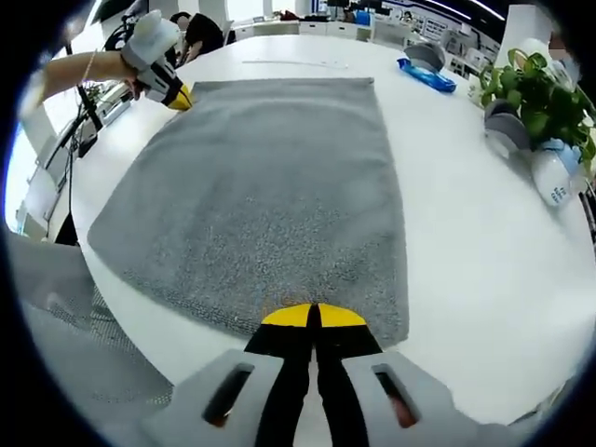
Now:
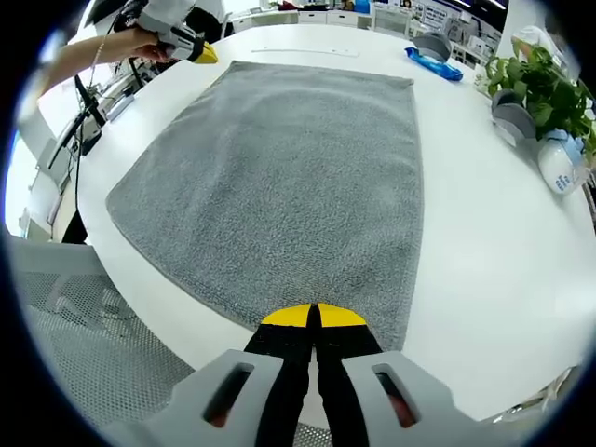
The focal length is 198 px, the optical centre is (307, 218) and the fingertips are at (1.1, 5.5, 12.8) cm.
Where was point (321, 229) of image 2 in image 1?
[307, 231]
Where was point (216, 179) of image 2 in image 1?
[198, 197]
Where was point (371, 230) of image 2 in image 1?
[355, 225]
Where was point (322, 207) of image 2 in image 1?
[304, 210]
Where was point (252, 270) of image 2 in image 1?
[246, 282]
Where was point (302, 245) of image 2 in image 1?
[290, 249]
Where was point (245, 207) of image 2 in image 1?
[229, 221]
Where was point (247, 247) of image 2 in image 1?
[236, 260]
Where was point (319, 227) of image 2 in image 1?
[305, 230]
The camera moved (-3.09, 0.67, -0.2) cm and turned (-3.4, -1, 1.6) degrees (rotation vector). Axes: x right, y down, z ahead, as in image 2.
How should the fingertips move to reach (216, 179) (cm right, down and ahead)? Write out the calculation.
Same point in image 1: (198, 197)
Lens distortion: too large to triangulate
Depth: about 17.1 cm
Right of the camera: about -8.7 cm
Down from the camera: about -3.7 cm
From the fingertips = (right, down, depth) - fingertips = (-8.7, -3.7, 17.1) - (1.1, 5.5, 12.8) = (-9.8, -9.2, 4.3) cm
Would the fingertips close on that exact spot? no
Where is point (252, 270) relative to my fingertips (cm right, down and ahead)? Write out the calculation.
Same point in image 1: (246, 282)
Lens distortion: too large to triangulate
Depth: about 13.3 cm
Right of the camera: about -3.9 cm
Down from the camera: about 3.7 cm
From the fingertips = (right, down, depth) - fingertips = (-3.9, 3.7, 13.3) - (1.1, 5.5, 12.8) = (-5.0, -1.8, 0.5) cm
Would the fingertips close on that exact spot? no
